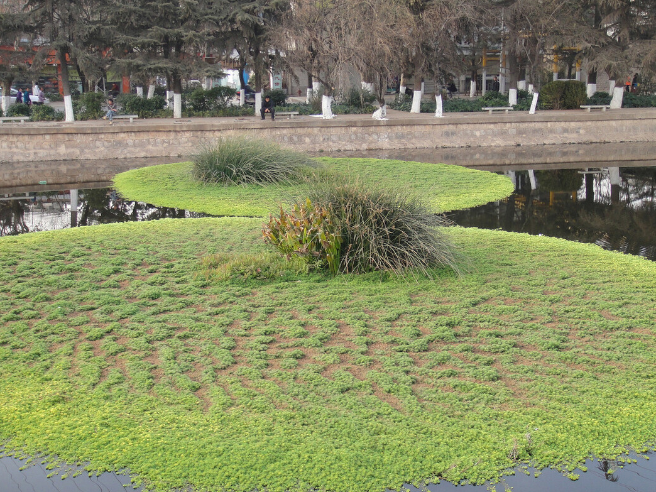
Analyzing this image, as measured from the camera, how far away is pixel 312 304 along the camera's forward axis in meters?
6.87

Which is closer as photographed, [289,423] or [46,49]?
[289,423]

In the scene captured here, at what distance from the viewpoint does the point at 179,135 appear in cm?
2230

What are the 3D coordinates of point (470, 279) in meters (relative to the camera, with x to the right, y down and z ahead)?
(1.64, 0.38, 7.63)

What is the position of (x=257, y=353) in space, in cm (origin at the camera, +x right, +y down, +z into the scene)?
(-60, 92, 571)

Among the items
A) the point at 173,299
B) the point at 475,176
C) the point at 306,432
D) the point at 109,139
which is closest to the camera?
the point at 306,432

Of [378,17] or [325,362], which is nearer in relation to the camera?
[325,362]

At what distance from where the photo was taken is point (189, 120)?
87.3 ft

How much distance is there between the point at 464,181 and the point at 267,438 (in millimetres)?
12144

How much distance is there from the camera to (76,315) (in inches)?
263

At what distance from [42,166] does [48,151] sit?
4.17 ft

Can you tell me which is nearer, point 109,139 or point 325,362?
point 325,362

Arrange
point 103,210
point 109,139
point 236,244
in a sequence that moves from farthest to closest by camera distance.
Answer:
point 109,139, point 103,210, point 236,244

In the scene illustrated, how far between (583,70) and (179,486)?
4446cm

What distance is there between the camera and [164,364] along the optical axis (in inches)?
216

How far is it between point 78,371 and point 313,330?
2067mm

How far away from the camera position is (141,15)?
26.1m

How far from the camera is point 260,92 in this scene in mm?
28345

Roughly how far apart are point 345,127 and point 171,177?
8.71m

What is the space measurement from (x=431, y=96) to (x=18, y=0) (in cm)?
2144

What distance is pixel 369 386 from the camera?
5117 mm

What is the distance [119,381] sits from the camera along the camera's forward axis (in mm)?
5228

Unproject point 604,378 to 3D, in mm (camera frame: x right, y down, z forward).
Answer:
(2184, 1049, 5254)
